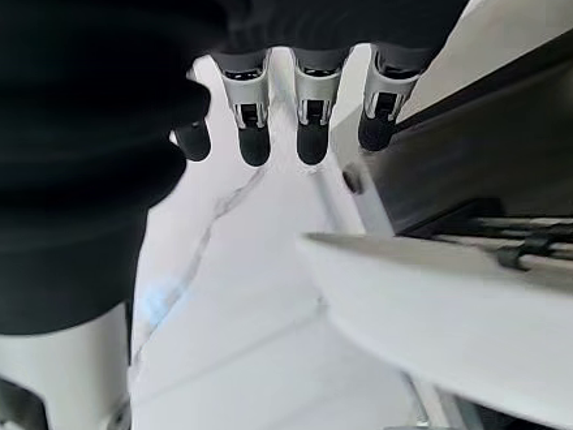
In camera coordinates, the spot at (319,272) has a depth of 14.8 cm.
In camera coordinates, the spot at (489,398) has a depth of 11.4 cm.
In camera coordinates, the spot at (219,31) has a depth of 6.6 cm.
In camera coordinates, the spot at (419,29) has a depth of 9.4 cm.
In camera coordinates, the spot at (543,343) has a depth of 10.5 cm.
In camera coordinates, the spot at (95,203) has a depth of 5.4 cm.
